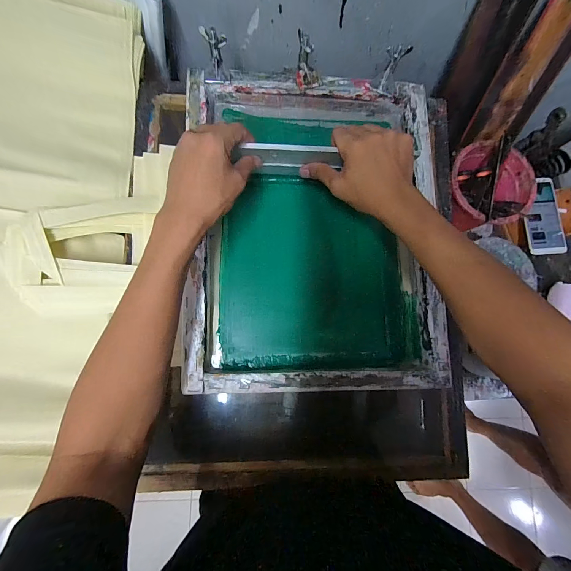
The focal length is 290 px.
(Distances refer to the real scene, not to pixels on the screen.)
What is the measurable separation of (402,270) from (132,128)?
0.468 meters

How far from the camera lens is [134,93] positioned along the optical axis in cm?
44.1

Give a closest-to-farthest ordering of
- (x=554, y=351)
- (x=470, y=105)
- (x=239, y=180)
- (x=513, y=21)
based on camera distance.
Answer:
1. (x=554, y=351)
2. (x=239, y=180)
3. (x=513, y=21)
4. (x=470, y=105)

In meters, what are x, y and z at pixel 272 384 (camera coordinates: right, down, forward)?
(-0.016, 0.125, 0.366)

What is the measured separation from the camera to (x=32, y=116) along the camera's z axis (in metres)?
0.417

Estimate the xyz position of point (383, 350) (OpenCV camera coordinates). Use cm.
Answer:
(14.3, 9.5, 42.1)

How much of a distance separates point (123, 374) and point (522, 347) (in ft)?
1.154

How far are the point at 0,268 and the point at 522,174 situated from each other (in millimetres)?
837

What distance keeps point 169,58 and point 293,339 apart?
1.783ft

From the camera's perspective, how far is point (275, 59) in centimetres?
53.6

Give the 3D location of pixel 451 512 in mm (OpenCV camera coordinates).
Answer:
(670, 917, 1166)

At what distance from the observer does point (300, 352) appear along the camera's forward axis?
0.414 metres

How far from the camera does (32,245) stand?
375mm

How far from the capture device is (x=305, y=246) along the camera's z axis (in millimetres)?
442

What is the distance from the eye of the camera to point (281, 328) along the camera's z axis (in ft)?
1.379

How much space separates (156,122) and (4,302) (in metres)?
0.328

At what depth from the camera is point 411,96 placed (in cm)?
43.6

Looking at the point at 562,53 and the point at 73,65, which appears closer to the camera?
the point at 73,65

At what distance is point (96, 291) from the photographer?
408mm

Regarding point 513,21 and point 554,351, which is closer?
point 554,351

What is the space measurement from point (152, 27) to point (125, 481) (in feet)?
1.967

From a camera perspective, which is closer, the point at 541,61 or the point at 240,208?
the point at 240,208

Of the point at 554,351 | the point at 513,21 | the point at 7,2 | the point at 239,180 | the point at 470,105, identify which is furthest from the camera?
the point at 470,105
